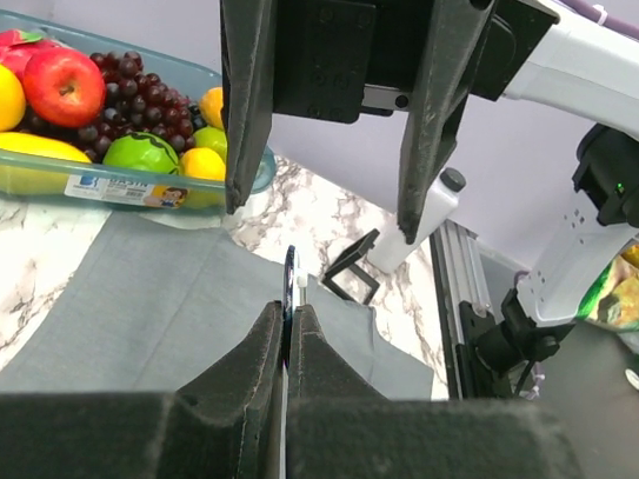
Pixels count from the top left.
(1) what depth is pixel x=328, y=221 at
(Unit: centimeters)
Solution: Somewhere near 72.9 cm.
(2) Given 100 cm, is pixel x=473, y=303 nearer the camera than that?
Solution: yes
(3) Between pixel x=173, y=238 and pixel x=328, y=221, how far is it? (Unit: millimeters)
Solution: About 268 mm, straight-line.
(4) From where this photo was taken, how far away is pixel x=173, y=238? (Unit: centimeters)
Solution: Estimated at 53.9 cm.
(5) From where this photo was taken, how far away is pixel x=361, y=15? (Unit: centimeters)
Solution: 18.0 cm from the camera.
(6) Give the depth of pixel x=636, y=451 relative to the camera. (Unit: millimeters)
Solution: The depth is 744 mm.
